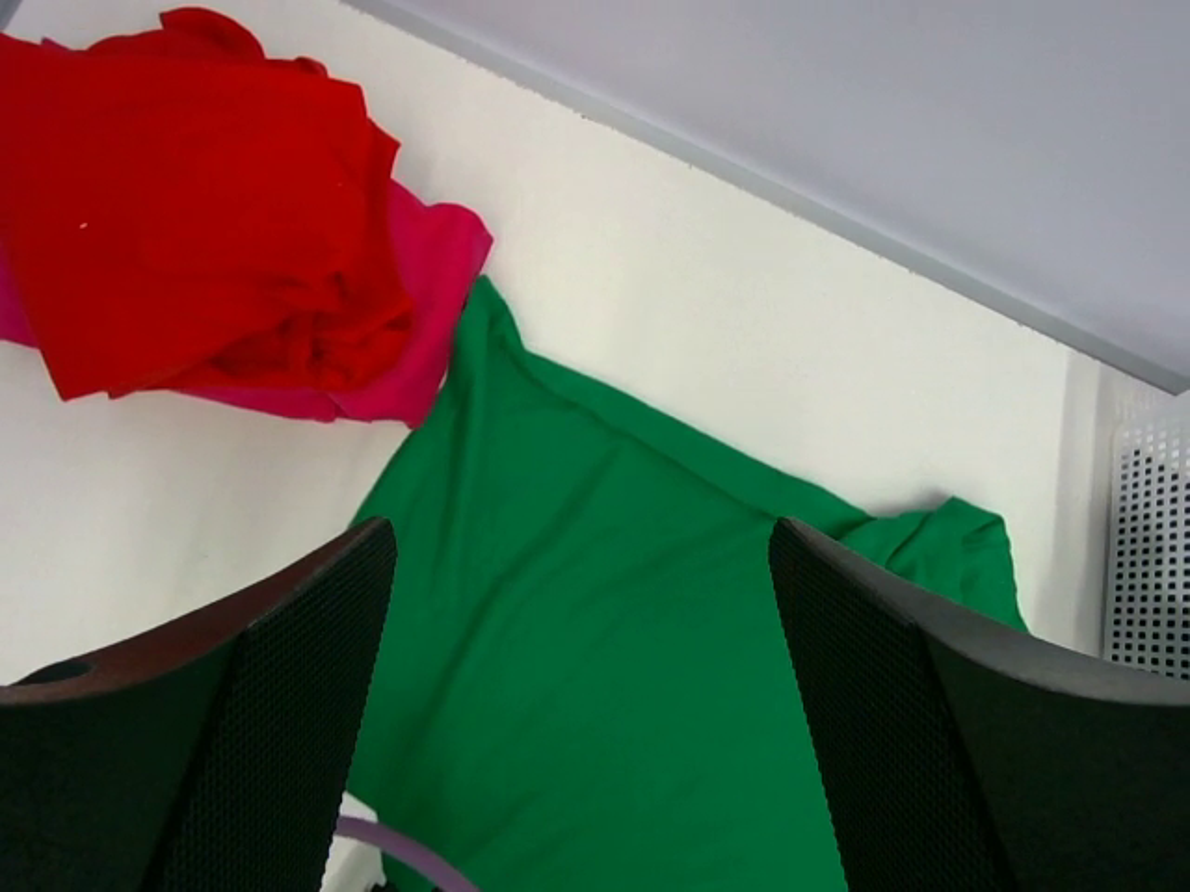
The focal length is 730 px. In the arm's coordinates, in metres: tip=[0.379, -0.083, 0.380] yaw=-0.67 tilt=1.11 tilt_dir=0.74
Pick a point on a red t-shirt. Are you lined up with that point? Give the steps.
Red t-shirt: pixel (185, 205)
Spot straight below the gripper: (418, 584)
Gap right in the picture ≈ -0.141 m
Gap up in the picture ≈ 0.194 m
Picture right, in the arm's axes = (cos(yaw), sin(yaw)) = (cos(-0.67), sin(-0.67)) = (0.784, -0.621)
Picture up, in the arm's axes = (-sin(yaw), cos(yaw)) = (0.621, 0.784)
Move = gap right * picture right + gap up * picture up = -0.141 * (0.784, -0.621) + 0.194 * (0.621, 0.784) = (0.010, 0.240) m
Goal = tip + move = (0.379, -0.083) + (0.010, 0.240) = (0.389, 0.157) m
Distance to move = sqrt(0.010^2 + 0.240^2) = 0.240 m
Lined up (within 0.02 m)? 0.240 >= 0.02, so no
